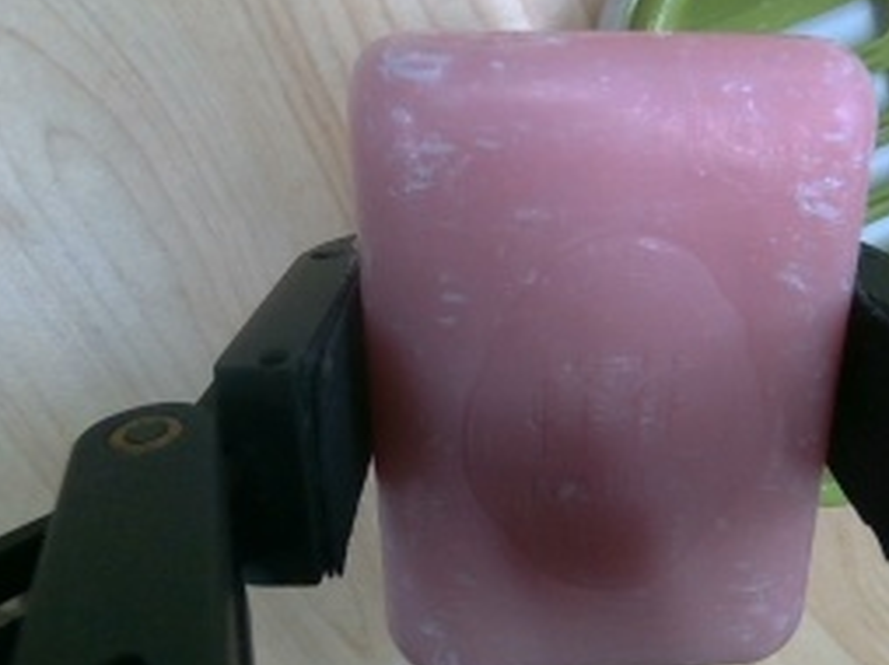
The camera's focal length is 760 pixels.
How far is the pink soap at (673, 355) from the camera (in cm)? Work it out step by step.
Physical size ~ 5.0 cm
Opposite edges: (372, 355), (838, 355)
Apparent size = 838 - 372 = 466 px
Distance = focal length * physical size / apparent size = 760 * 5.0 / 466 = 8.2 cm
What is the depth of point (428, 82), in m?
0.070
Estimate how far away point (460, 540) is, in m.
0.084
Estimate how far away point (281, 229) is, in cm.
16.9
